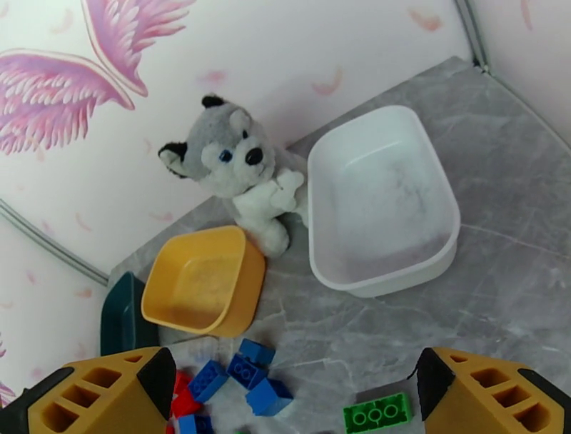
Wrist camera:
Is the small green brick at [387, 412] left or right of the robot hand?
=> right
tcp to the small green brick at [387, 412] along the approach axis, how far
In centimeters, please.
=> about 6.0cm
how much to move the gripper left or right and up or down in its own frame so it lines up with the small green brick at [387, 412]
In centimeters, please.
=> right: 8.6cm, down: 17.7cm
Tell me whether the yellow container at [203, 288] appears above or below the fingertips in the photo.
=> above
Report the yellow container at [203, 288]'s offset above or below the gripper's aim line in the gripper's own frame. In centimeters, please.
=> down: 25.1cm
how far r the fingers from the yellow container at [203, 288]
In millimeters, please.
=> about 444mm
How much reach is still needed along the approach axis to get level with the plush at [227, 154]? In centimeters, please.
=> about 25.9cm
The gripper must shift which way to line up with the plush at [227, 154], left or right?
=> left
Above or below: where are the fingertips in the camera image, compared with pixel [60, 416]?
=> above
